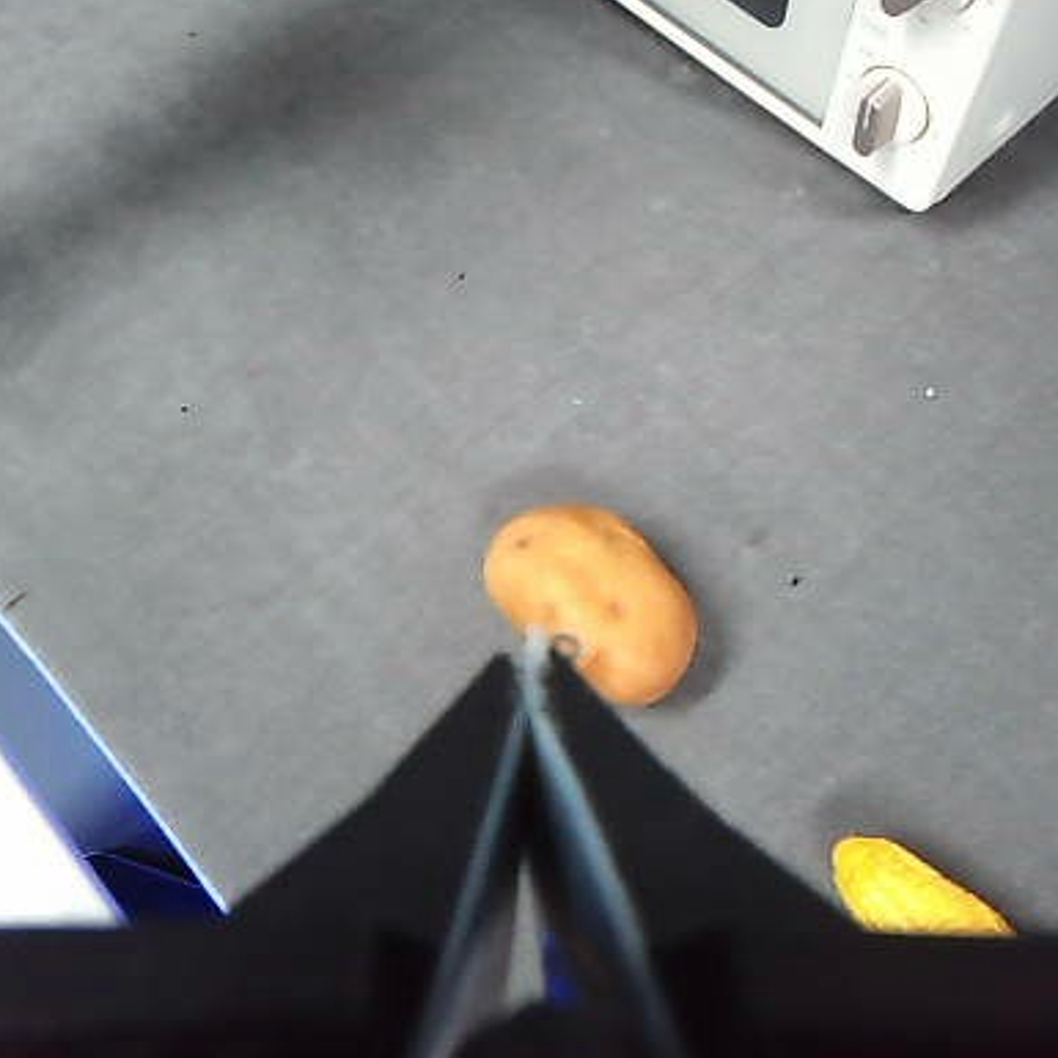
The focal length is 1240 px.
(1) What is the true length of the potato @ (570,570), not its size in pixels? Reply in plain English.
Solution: The maximum extent of the potato @ (570,570) is roughly 8.9 cm.
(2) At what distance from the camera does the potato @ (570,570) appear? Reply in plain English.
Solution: The range from the camera to the potato @ (570,570) is 47.2 cm.
